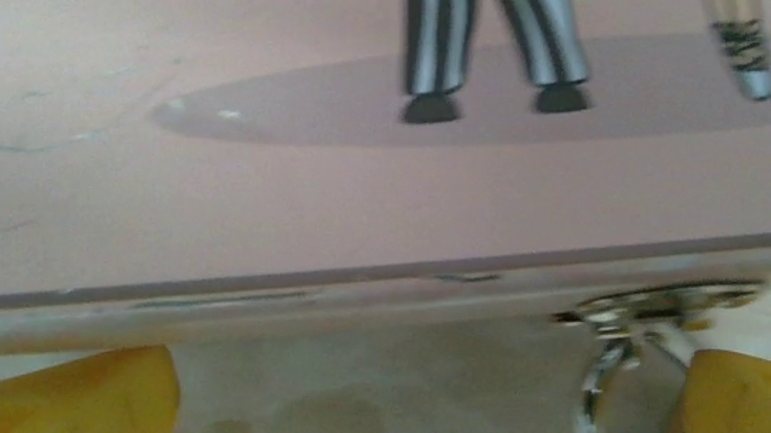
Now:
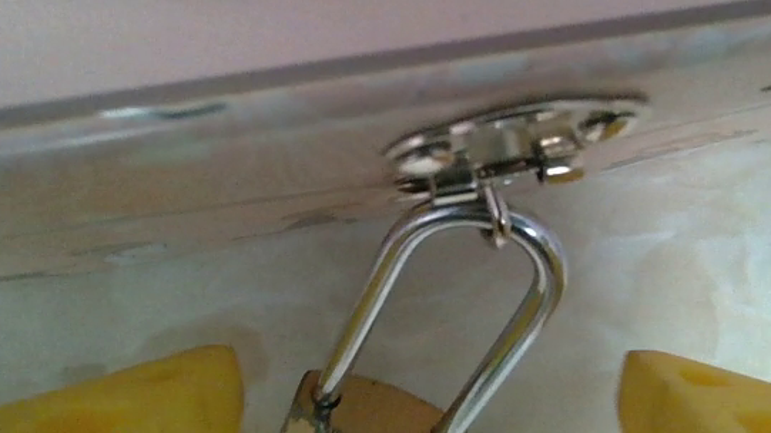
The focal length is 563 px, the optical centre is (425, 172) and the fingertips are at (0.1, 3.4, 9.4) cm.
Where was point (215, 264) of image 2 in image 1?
[345, 345]
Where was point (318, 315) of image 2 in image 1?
[430, 398]
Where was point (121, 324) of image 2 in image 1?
[264, 389]
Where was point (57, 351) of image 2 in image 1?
[211, 407]
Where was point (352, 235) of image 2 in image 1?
[470, 332]
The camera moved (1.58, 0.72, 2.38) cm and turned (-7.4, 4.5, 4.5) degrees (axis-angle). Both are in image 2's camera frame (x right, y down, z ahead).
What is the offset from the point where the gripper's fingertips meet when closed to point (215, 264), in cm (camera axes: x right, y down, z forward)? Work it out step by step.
Same point in image 1: (345, 345)
Lens distortion: small
Corrected for the turn = (345, 345) rotated by (7.4, -4.5, -4.5) degrees = (313, 277)
Shift in x = 313 - 215 = 98 px
Pixels from centre = 313 - 425 = -112 px
Depth = (focal length · move right - pixels from centre · move ahead) / shift = (563 · 1.58 - (-112) · 2.38) / 98 = (889.54 - (-266.56)) / 98 = 1156.1 / 98 = 11.8 cm
Right of the camera = (x - centre x) · depth / focal length = (215 - 425) · 11.8 / 563 = -4.4 cm
Down from the camera = (y - centre y) · depth / focal length = (264 - 172) · 11.8 / 563 = 1.9 cm
From the fingertips = (right, down, depth) - fingertips = (-4.4, 1.9, 11.8) - (0.1, 3.4, 9.4) = (-4.5, -1.5, 2.4) cm
Between the fingers? no
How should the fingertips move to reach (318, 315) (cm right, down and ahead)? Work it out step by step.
Same point in image 1: (430, 398)
Lens distortion: small
Corrected for the turn = (430, 398) rotated by (7.4, -4.5, -4.5) degrees = (401, 318)
Shift in x = 401 - 318 = 83 px
Pixels from centre = 401 - 425 = -24 px
Depth = (focal length · move right - pixels from centre · move ahead) / shift = (563 · 1.58 - (-24) · 2.38) / 83 = (889.54 - (-57.12)) / 83 = 946.66 / 83 = 11.4 cm
Right of the camera = (x - centre x) · depth / focal length = (318 - 425) · 11.4 / 563 = -2.2 cm
Down from the camera = (y - centre y) · depth / focal length = (315 - 172) · 11.4 / 563 = 2.9 cm
From the fingertips = (right, down, depth) - fingertips = (-2.2, 2.9, 11.4) - (0.1, 3.4, 9.4) = (-2.3, -0.5, 2.0) cm
Between the fingers? no
